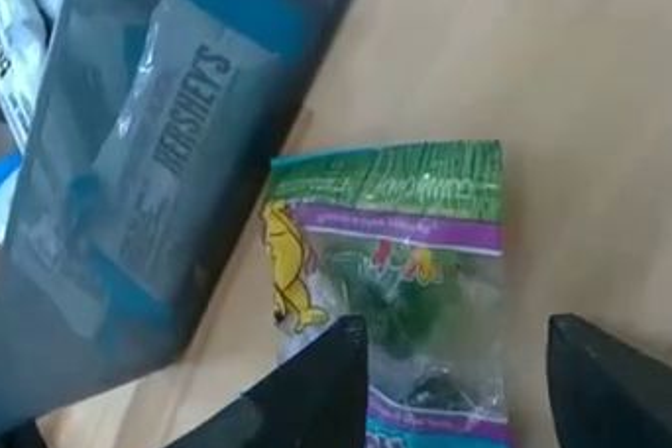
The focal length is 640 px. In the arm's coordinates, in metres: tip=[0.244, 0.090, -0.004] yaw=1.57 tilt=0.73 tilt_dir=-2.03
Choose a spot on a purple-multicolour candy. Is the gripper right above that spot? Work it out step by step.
Purple-multicolour candy: at (393, 335)
Going straight down, the gripper lands at: (470, 339)
Offset right in the picture ~ -0.014 m
Offset up in the picture ~ 0.000 m
Picture right, in the arm's axes = (cos(yaw), sin(yaw)) = (cos(1.57), sin(1.57)) = (0.001, 1.000)
Picture up, in the arm's axes = (-sin(yaw), cos(yaw)) = (-1.000, 0.001)
Move = offset right * picture right + offset up * picture up = -0.014 * (0.001, 1.000) + 0.000 * (-1.000, 0.001) = (0.000, -0.014) m
Target = tip + move = (0.244, 0.090) + (0.000, -0.014) = (0.244, 0.076) m
Length of the move = sqrt(0.000**2 + (-0.014)**2) = 0.014 m
Lined up (within 0.02 m)? 0.014 < 0.02, so yes
